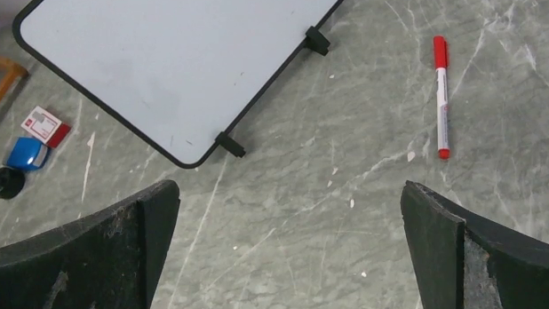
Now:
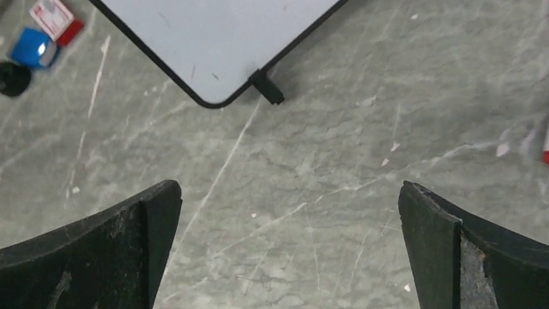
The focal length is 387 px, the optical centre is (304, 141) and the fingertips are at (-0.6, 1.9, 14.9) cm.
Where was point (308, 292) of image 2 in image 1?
[289, 298]
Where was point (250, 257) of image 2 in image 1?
[237, 282]
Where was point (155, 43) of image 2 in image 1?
[139, 123]
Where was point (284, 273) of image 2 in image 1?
[267, 288]
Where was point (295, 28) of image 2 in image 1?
[246, 98]
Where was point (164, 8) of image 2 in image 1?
[146, 96]
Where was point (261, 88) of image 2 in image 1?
[227, 145]
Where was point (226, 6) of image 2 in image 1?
[192, 89]
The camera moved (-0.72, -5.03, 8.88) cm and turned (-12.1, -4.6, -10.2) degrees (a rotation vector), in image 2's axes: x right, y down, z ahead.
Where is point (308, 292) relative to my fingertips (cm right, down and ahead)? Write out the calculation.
Match in image 1: (289, 298)
Lens distortion: small
With the camera's turn undone = (289, 298) rotated by (12.1, 4.6, 10.2) degrees = (301, 207)
Shift in y = 207 - 292 = -85 px
Pixels from centre = 207 - 141 = 66 px
Depth = (focal length × move down - pixels from centre × move ahead) / shift = (387 × (-5.03) - 66 × 8.88) / (-85) = (-1946.61 - 586.08) / (-85) = -2532.69 / (-85) = 29.8 cm
Right of the camera = (x - centre x) × depth / focal length = (308 - 304) × 29.8 / 387 = 0.3 cm
Down from the camera = (y - centre y) × depth / focal length = (292 - 141) × 29.8 / 387 = 11.6 cm
From the fingertips = (right, down, depth) - fingertips = (0.3, 11.6, 29.8) - (-0.6, 1.9, 14.9) = (0.9, 9.7, 14.9) cm
Between the fingers? no
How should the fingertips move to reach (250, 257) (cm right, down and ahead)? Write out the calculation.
Match in image 1: (237, 282)
Lens distortion: small
With the camera's turn undone = (237, 282) rotated by (12.1, 4.6, 10.2) degrees = (256, 184)
Shift in y = 184 - 257 = -73 px
Pixels from centre = 184 - 141 = 43 px
Depth = (focal length × move down - pixels from centre × move ahead) / shift = (387 × (-5.03) - 43 × 8.88) / (-73) = (-1946.61 - 381.84) / (-73) = -2328.45 / (-73) = 31.9 cm
Right of the camera = (x - centre x) × depth / focal length = (250 - 304) × 31.9 / 387 = -4.5 cm
Down from the camera = (y - centre y) × depth / focal length = (257 - 141) × 31.9 / 387 = 9.6 cm
From the fingertips = (right, down, depth) - fingertips = (-4.5, 9.6, 31.9) - (-0.6, 1.9, 14.9) = (-3.9, 7.7, 17.0) cm
Between the fingers? no
